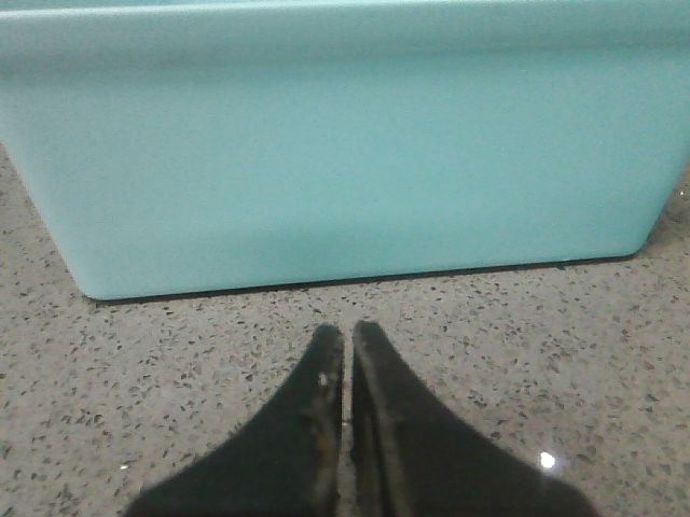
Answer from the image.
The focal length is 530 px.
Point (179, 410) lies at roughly 6.1 in from the camera.
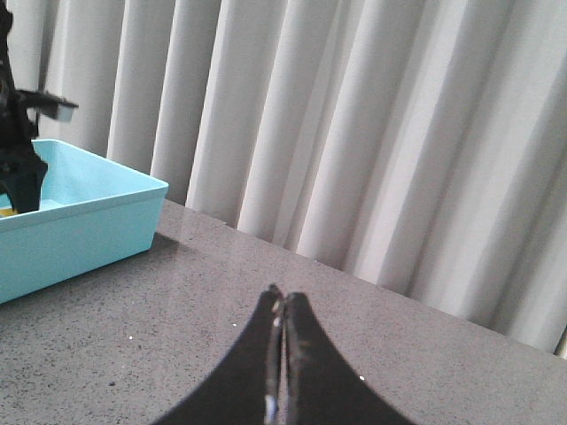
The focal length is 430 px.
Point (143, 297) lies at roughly 20.5 in from the camera.
